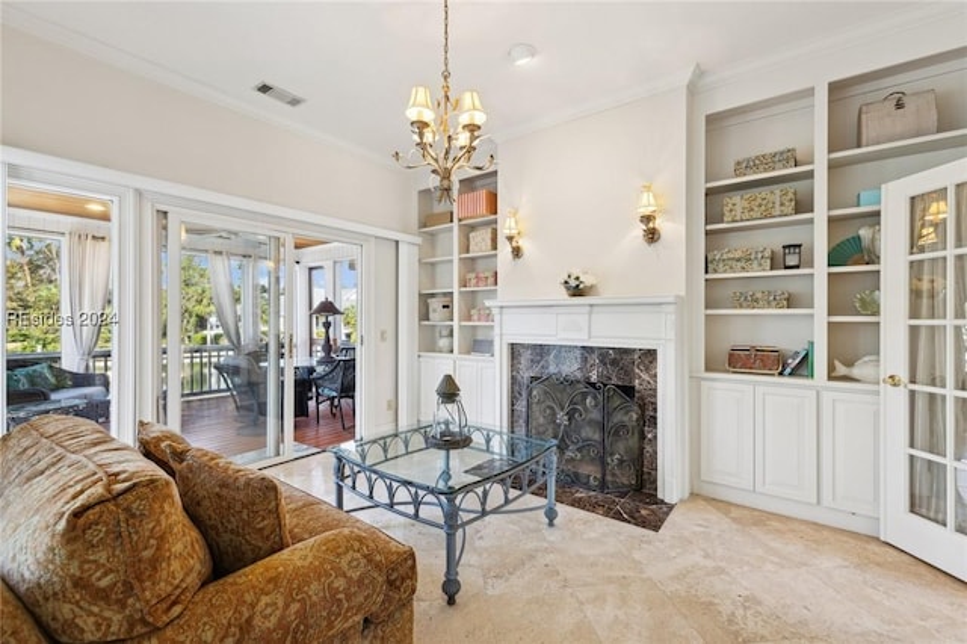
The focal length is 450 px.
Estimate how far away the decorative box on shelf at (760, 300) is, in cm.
308.3
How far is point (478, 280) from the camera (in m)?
4.455
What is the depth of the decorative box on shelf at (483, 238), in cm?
439.8
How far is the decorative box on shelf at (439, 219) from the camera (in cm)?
480.9
